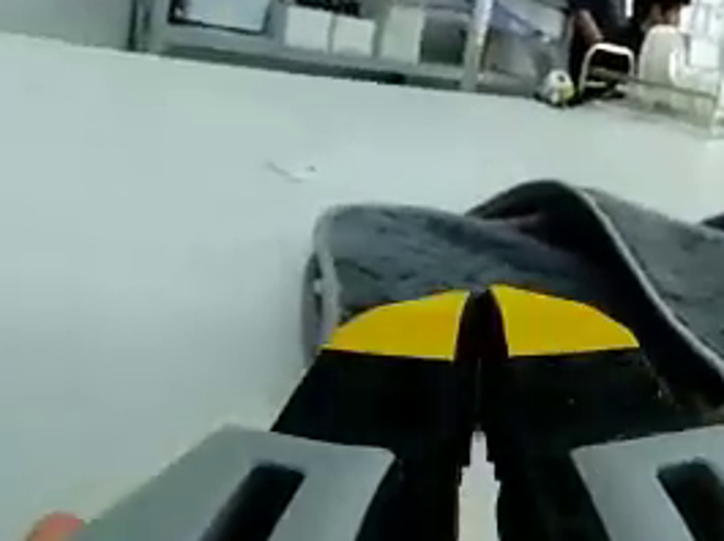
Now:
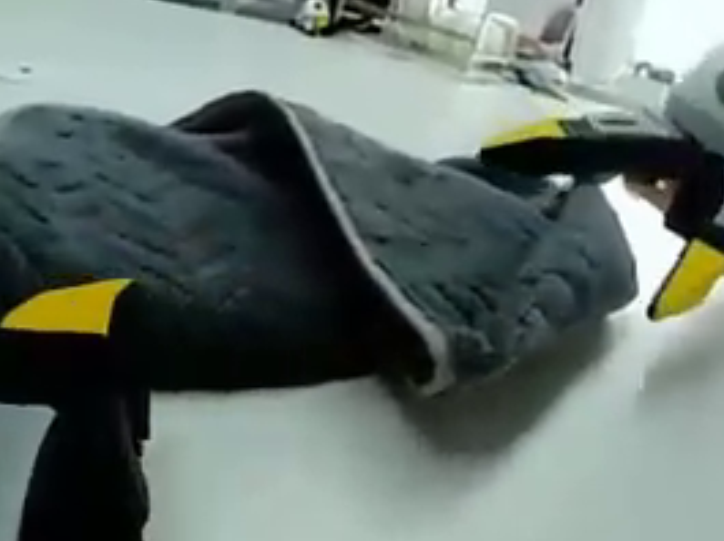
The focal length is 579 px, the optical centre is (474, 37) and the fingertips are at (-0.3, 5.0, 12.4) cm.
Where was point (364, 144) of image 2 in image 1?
[650, 217]
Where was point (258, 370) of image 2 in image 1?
[575, 407]
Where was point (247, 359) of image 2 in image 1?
[566, 398]
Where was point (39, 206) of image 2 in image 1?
[389, 292]
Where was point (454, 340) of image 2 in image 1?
out of view
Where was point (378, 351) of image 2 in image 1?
[677, 385]
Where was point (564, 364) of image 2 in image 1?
out of view
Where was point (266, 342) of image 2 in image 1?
[583, 384]
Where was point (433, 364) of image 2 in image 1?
out of view
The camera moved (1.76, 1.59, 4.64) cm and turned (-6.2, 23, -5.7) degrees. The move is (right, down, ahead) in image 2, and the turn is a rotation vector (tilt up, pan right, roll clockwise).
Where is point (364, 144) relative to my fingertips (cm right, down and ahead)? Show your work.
Match in image 1: (650, 217)
Lens distortion: too large to triangulate
Depth by eye ≈ 26.3 cm
Right of the camera ≈ -5.1 cm
Down from the camera ≈ 5.0 cm
From the fingertips = (right, down, depth) − fingertips = (-5.1, 5.0, 26.3) − (-0.3, 5.0, 12.4) = (-4.8, 0.0, 13.9) cm
Between the fingers? no
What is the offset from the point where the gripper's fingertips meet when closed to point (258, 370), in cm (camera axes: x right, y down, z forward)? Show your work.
Match in image 1: (575, 407)
Lens distortion: too large to triangulate
Depth by eye ≈ 15.9 cm
Right of the camera ≈ -7.2 cm
Down from the camera ≈ 11.0 cm
From the fingertips = (right, down, depth) − fingertips = (-7.2, 11.0, 15.9) − (-0.3, 5.0, 12.4) = (-6.9, 6.0, 3.5) cm
Between the fingers? no
